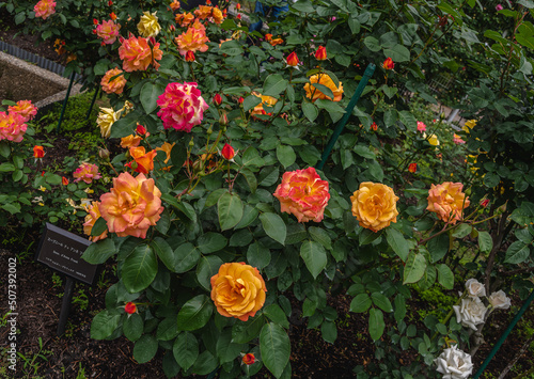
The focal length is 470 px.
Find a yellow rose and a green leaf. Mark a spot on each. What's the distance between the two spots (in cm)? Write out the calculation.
Yellow rose: pixel (238, 290), depth ≈ 68.3 cm
Green leaf: pixel (139, 269), depth ≈ 67.5 cm
Difference in the image plane ≈ 14.5 cm
Depth difference = 68.3 - 67.5 = 0.8 cm
Straight-line distance = sqrt(difference in the image plane^2 + depth difference^2) = sqrt(14.5^2 + 0.8^2) = 14.5 cm
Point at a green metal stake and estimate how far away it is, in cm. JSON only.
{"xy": [346, 114], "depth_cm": 87.3}
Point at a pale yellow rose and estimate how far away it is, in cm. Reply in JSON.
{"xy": [375, 205], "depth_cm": 75.7}
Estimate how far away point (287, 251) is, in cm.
83.2
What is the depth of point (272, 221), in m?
0.73
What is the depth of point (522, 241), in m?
0.97
